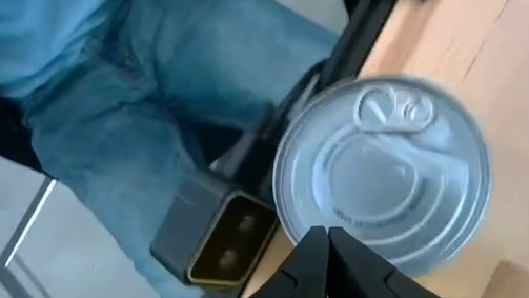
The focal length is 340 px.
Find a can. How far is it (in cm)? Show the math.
Location: (383, 175)
Endpoints: (282, 139), (488, 199)
Size in the image = √((488 − 282)² + (199 − 139)²) = 215 px
Real size ≈ 8.0 cm
Distance from the camera = focal length × real size ÷ size in the image = 340 × 8.0 ÷ 215 = 12.7 cm
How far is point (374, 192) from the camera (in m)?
0.124
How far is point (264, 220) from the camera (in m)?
0.168
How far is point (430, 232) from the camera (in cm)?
12.4
